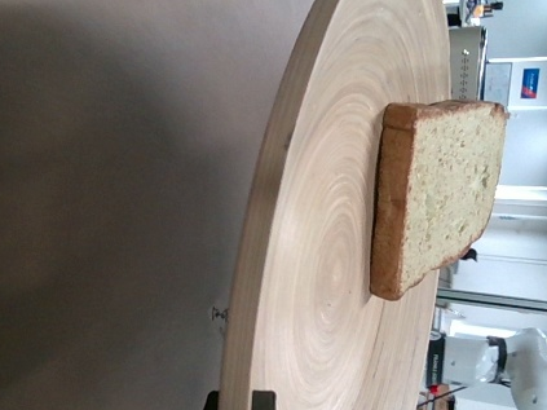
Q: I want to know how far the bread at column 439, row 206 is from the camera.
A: 286 mm
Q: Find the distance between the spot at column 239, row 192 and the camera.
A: 398 mm
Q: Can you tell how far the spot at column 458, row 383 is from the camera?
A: 1106 mm
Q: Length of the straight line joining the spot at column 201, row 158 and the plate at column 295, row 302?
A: 167 mm
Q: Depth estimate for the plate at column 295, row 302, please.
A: 200 mm
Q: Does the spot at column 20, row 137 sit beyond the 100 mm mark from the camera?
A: yep
